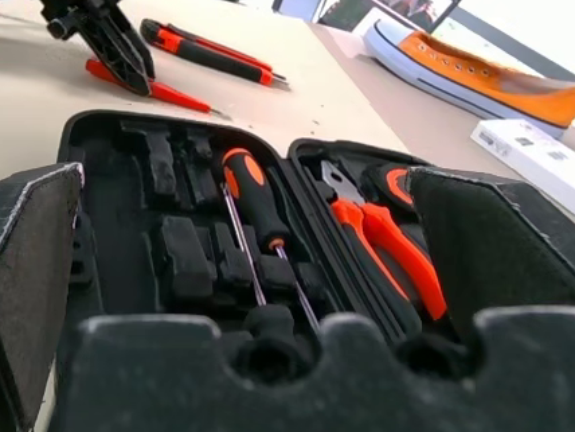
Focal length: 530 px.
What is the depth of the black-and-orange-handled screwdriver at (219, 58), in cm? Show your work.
Real span ~ 16.0 cm
Endpoints: (141, 28), (286, 84)
Span in pixels = sqrt((286 - 141)**2 + (84 - 28)**2) = 155 px
Depth = focal length * real span / span in pixels = 530 * 16.0 / 155 = 54.7 cm
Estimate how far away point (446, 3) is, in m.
0.901
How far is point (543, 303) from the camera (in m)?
0.064
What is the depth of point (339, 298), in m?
0.260
